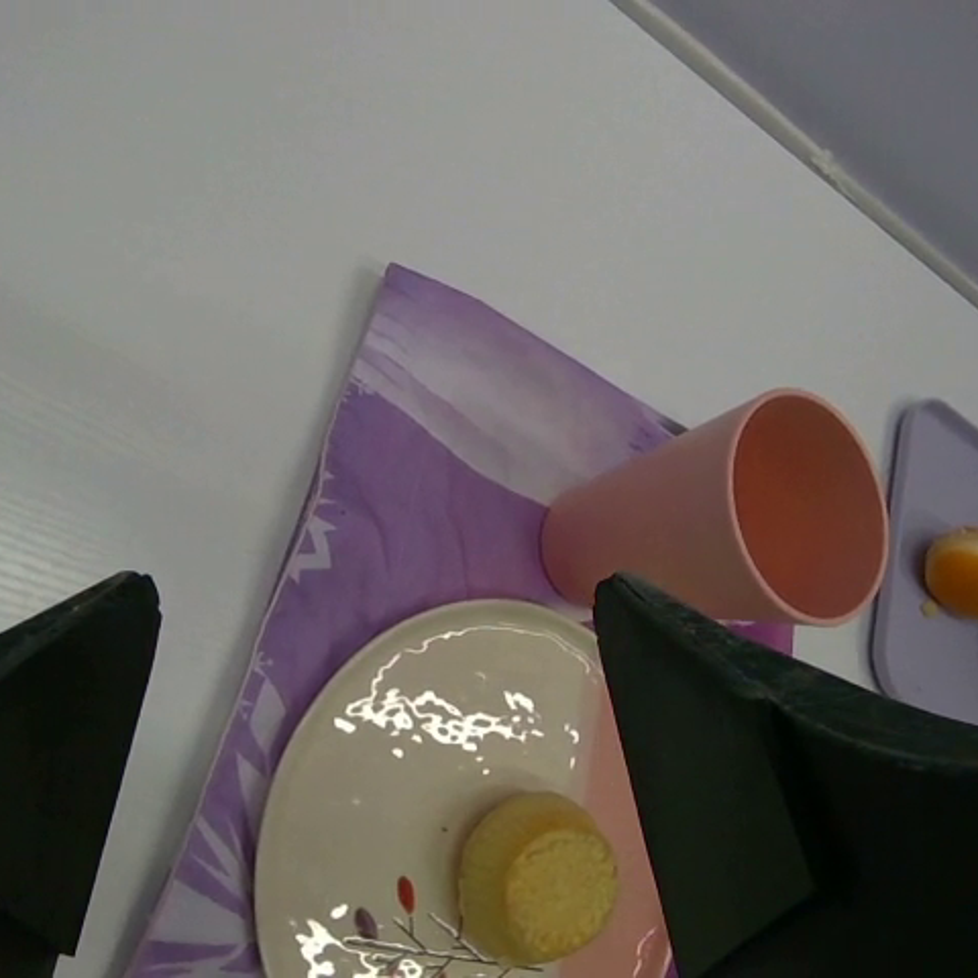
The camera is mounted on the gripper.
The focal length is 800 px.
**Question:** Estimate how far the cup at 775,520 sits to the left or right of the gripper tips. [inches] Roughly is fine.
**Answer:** 6 inches right, approximately.

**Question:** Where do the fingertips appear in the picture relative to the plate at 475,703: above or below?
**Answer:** In the picture, the fingertips are above the plate at 475,703.

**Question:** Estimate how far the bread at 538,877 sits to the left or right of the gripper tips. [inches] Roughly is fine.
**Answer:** 2 inches right, approximately.

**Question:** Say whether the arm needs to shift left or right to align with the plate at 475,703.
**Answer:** Confirmed: right.

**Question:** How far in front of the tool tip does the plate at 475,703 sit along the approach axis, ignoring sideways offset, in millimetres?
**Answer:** The plate at 475,703: 66 millimetres.

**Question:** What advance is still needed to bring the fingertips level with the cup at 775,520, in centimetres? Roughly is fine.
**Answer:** Roughly 12 centimetres.

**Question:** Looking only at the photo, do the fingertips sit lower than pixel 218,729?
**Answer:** No.

